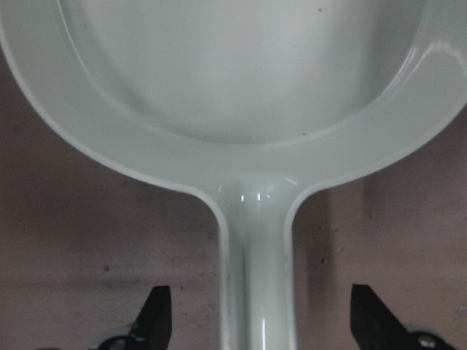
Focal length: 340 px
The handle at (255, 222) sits 4.1 cm from the gripper's fingertips.
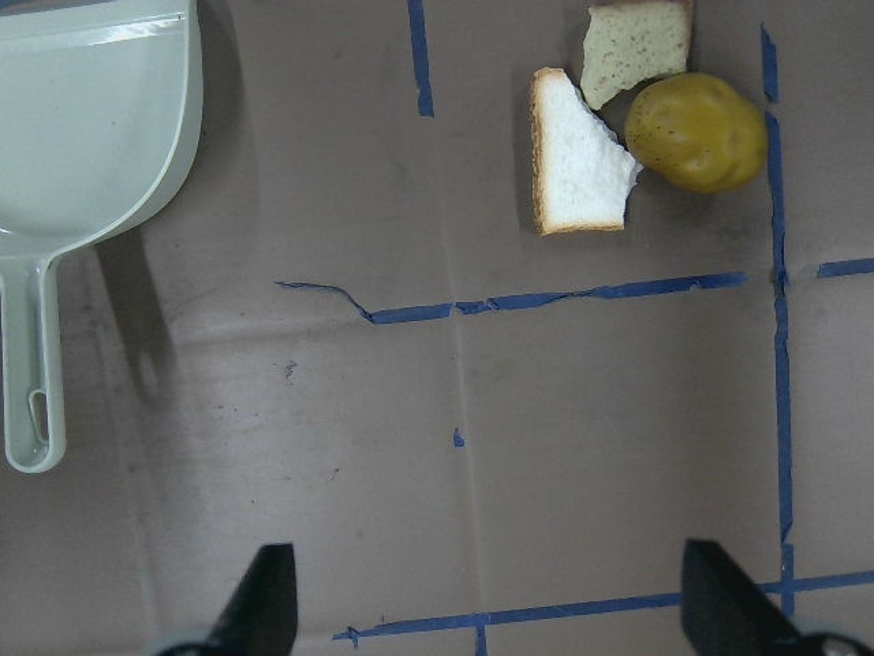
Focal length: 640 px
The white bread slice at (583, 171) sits 32.4 cm from the gripper's fingertips.
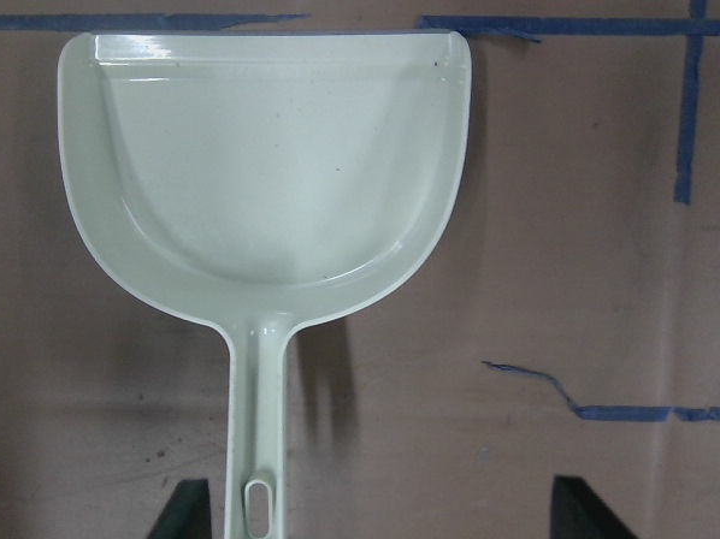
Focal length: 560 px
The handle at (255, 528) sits 15.9 cm from the gripper's fingertips.
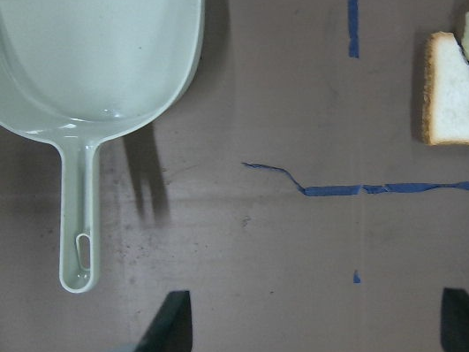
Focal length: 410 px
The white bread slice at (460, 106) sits 30.7 cm from the gripper's fingertips.
